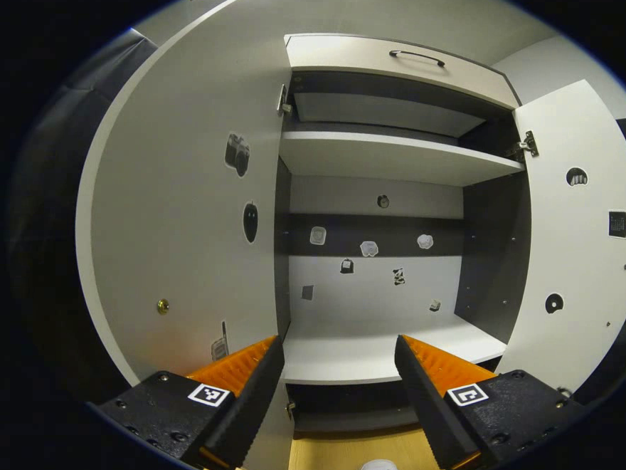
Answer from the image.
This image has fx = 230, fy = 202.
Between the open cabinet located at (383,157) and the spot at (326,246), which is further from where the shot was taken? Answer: the spot at (326,246)
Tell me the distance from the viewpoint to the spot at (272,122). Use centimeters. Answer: 27.0 centimeters
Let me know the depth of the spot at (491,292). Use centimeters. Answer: 38.1 centimeters
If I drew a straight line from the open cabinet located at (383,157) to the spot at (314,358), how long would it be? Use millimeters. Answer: 460 millimeters
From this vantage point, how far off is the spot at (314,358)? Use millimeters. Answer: 395 millimeters
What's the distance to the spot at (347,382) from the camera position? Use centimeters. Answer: 31.7 centimeters
